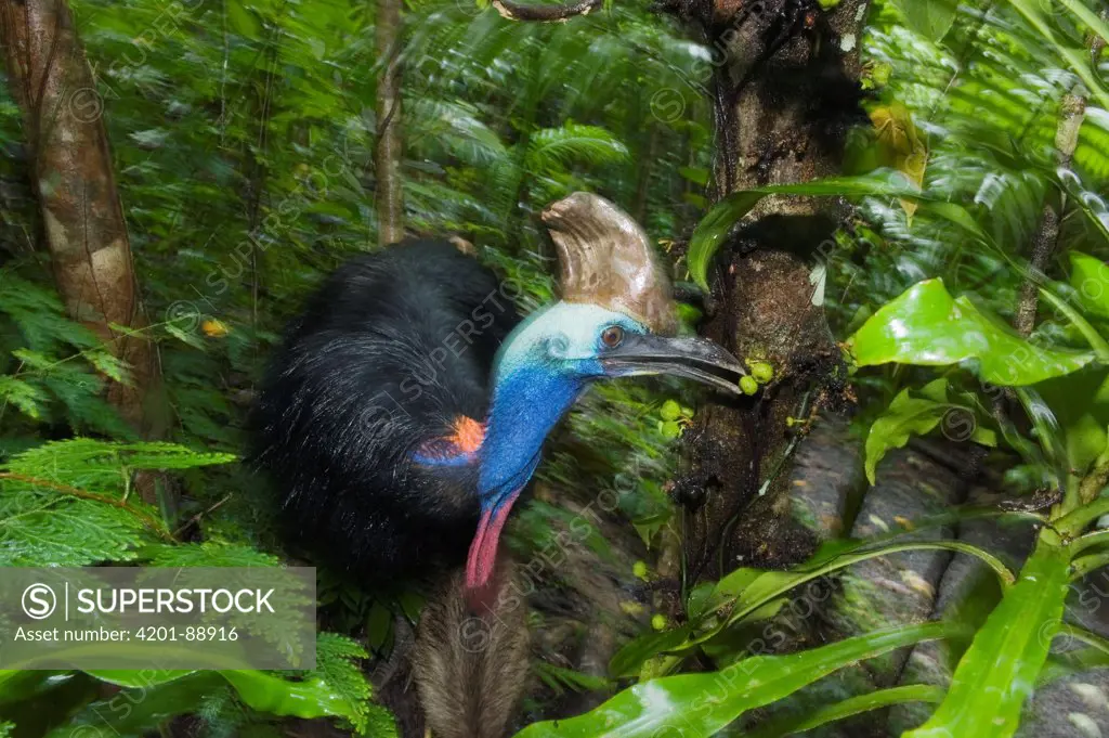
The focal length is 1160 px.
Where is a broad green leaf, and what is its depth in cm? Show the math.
Position in the image: (727, 689)
Endpoints: (520, 736), (953, 626)
Size in the image = sqrt((953 - 520)^2 + (736 - 626)^2) = 447 px
Actual size: about 45.0 cm
Depth = focal length * actual size / size in the image = 1160 * 45.0 / 447 = 116.8 cm
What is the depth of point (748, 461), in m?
1.352
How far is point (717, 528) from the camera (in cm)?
138.5
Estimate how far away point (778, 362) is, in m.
1.316
